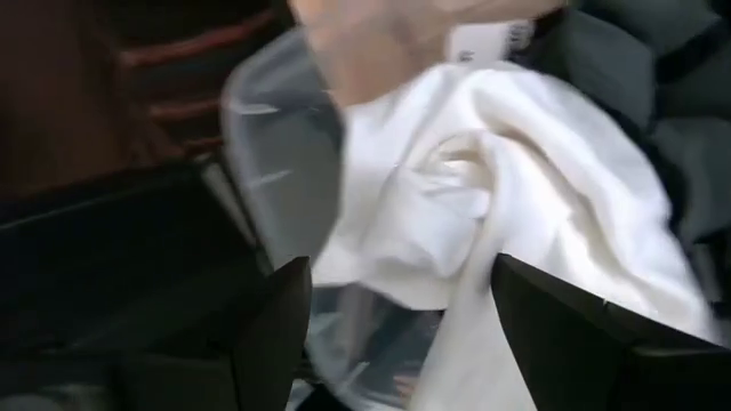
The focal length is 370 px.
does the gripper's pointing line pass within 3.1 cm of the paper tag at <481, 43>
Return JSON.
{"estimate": false}

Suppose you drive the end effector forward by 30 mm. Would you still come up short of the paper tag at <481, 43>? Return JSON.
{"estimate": true}

